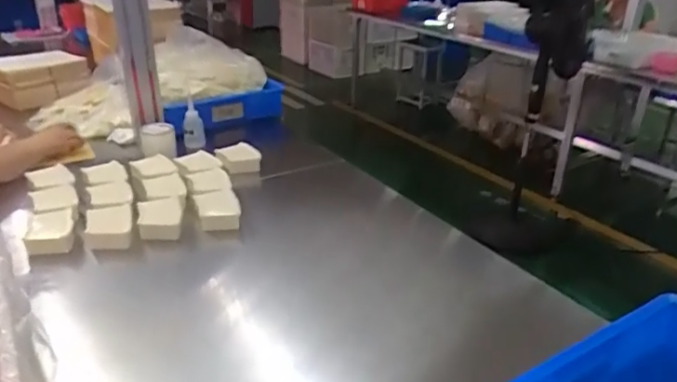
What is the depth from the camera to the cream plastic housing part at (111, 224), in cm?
104.9
